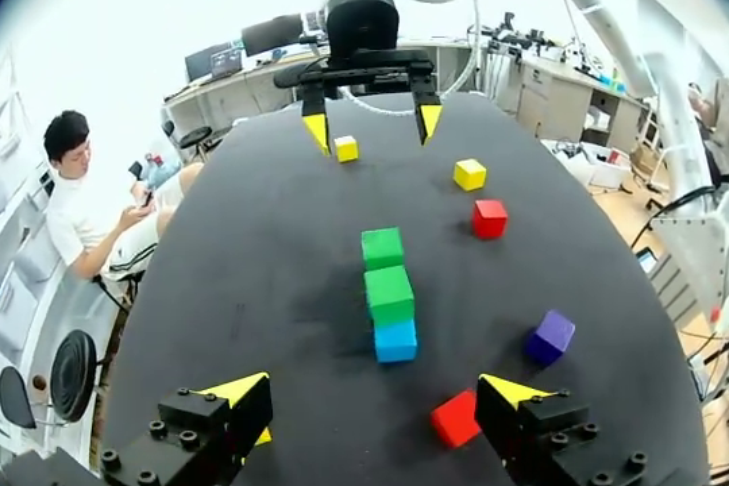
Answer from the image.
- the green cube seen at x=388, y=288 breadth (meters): 0.03
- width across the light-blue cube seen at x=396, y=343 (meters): 0.03
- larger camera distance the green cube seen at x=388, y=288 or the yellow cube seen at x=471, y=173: yellow cube
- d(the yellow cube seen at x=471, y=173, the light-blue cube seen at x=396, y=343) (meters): 0.25
